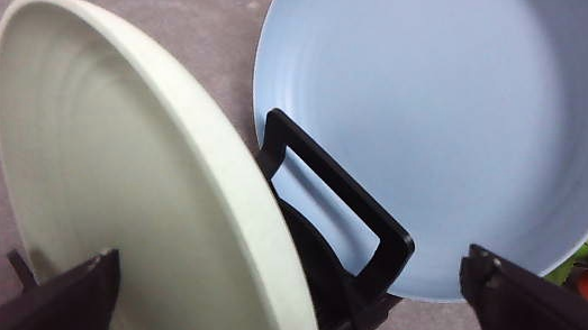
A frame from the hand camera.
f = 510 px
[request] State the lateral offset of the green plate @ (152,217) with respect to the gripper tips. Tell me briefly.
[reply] Should be 2.0 inches left.
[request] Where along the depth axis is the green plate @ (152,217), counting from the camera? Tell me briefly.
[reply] Around 7.1 inches.
